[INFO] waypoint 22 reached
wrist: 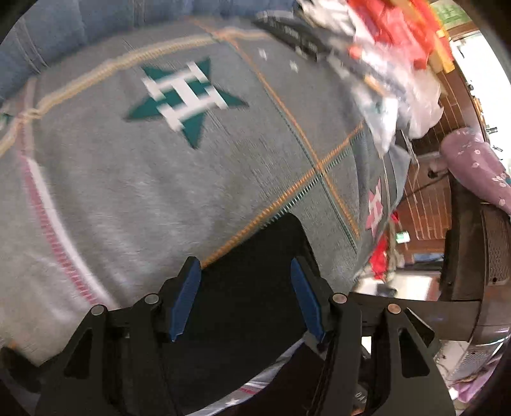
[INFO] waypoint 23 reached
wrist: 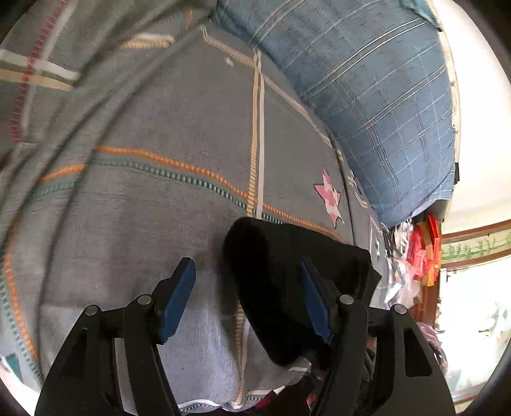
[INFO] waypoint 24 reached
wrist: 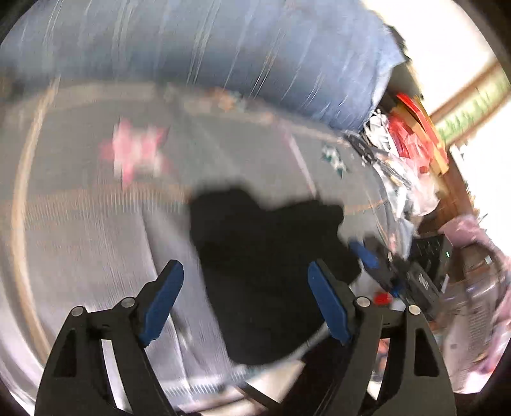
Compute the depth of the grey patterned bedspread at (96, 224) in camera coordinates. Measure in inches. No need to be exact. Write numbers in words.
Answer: six inches
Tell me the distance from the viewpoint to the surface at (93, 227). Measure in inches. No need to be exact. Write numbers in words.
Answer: six inches
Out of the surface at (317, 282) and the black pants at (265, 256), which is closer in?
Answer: the surface at (317, 282)
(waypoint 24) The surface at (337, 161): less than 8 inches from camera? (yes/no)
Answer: no
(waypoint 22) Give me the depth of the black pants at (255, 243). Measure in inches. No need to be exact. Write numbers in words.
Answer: six inches
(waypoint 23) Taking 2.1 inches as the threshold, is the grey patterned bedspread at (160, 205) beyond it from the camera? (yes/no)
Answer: yes
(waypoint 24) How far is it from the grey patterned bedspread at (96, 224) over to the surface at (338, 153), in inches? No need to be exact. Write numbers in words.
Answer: twenty inches
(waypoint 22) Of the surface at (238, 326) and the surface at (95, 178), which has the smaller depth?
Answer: the surface at (95, 178)
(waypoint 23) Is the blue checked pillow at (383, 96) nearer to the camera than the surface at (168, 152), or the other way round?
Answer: the surface at (168, 152)
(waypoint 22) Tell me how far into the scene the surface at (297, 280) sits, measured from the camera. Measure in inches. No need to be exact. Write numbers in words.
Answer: four inches
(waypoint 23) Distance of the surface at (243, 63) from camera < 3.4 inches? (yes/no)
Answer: no
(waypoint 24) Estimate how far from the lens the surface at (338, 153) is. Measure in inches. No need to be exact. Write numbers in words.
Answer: seventeen inches
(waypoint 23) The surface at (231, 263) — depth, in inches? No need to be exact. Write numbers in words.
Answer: six inches
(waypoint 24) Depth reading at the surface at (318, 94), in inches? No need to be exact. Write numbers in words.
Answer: eighteen inches
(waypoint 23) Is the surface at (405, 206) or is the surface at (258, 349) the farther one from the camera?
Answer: the surface at (405, 206)
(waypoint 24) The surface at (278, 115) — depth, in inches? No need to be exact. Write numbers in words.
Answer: fifteen inches
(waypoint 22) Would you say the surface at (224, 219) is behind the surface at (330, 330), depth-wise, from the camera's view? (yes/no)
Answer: yes
